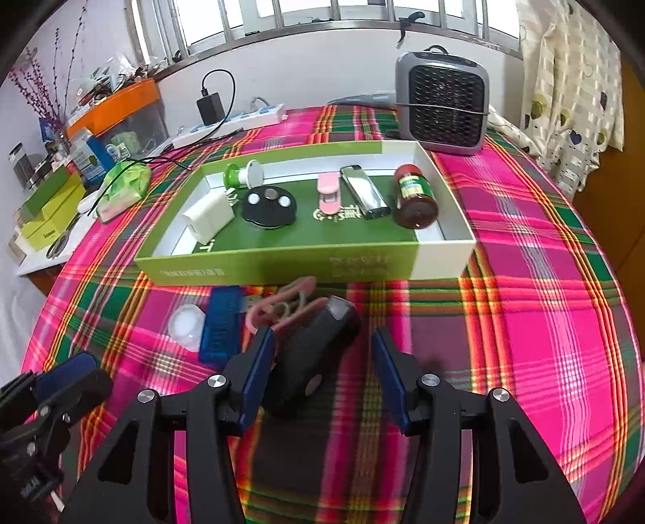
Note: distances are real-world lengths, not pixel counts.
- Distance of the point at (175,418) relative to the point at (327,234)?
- I get 15.7 centimetres.
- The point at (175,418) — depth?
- Its depth is about 6.1 centimetres.
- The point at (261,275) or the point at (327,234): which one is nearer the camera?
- The point at (261,275) is closest.
